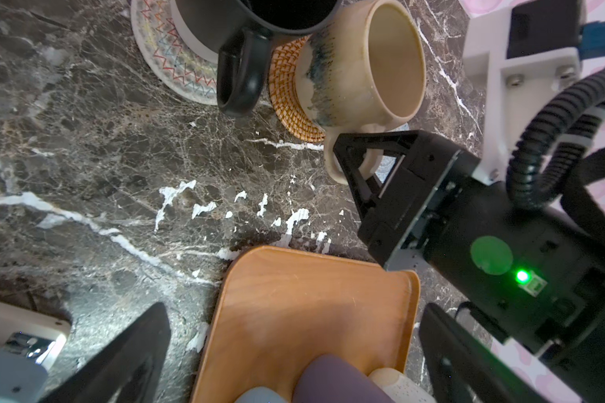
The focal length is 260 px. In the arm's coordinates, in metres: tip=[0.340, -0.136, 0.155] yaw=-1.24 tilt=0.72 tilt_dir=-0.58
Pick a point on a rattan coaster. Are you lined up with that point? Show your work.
Rattan coaster: at (288, 95)
Where the gripper would land, going straight down: (187, 227)
Gap right in the picture: about 0.093 m
Gap up in the picture: about 0.108 m
Picture right, in the arm's axes = (cos(yaw), sin(yaw)) = (cos(-1.24), sin(-1.24)) = (0.325, -0.946)
Picture up, in the arm's axes = (-sin(yaw), cos(yaw)) = (0.946, 0.325)
Move = gap right * picture right + gap up * picture up = 0.093 * (0.325, -0.946) + 0.108 * (0.946, 0.325) = (0.132, -0.053) m
Target = tip + move = (0.340, -0.136) + (0.132, -0.053) = (0.472, -0.189) m
Length of the move = sqrt(0.132^2 + (-0.053)^2) = 0.142 m
Lined up (within 0.02 m)? 0.142 >= 0.02, so no
